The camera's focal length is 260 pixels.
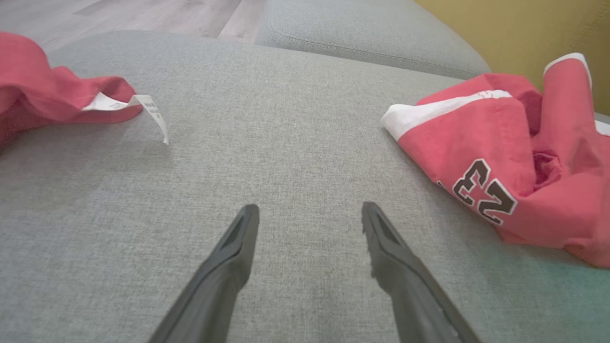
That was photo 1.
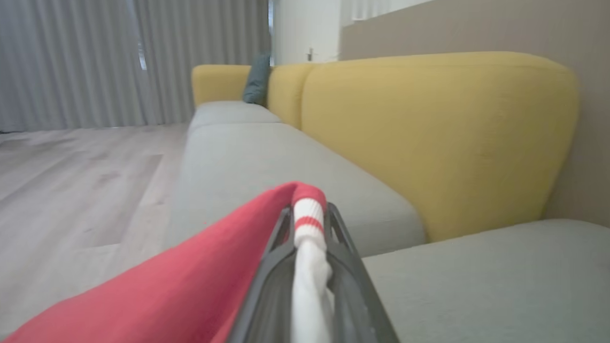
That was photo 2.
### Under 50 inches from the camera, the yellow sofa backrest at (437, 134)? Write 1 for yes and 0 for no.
1

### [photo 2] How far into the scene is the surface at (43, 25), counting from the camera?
102.5 inches or so.

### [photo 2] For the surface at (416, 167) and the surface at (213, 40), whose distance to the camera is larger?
I think the surface at (213, 40).

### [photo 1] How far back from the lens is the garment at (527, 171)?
About 5.6 inches.

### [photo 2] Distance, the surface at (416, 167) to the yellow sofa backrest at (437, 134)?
4.0 inches or so.

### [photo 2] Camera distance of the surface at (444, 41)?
Roughly 36.9 inches.

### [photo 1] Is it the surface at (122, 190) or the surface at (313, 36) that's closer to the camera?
The surface at (122, 190).

